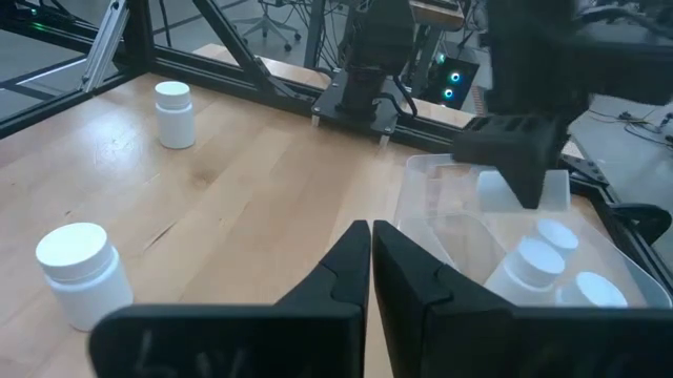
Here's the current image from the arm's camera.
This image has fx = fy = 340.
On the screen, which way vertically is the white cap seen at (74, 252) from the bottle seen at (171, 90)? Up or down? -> down
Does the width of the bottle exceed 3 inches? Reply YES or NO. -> NO
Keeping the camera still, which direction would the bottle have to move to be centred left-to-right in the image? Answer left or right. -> right
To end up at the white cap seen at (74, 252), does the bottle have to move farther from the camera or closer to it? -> closer
